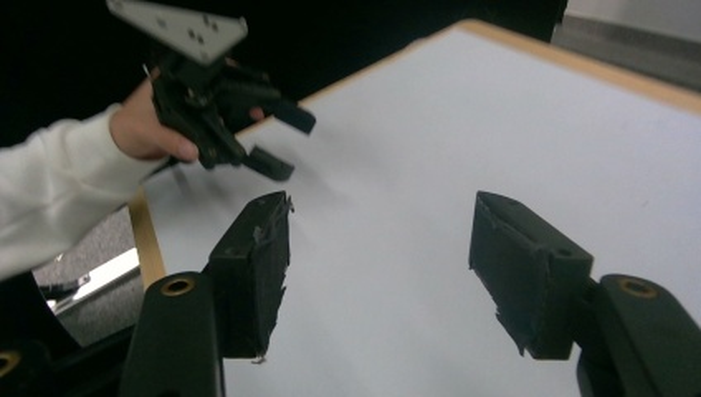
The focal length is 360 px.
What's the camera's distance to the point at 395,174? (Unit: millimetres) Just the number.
361

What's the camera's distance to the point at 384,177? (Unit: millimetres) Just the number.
360

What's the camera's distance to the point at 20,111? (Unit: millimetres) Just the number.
667

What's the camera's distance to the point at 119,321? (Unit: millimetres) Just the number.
1076

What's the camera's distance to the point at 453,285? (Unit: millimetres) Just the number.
274

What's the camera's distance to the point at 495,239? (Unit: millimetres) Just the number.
87

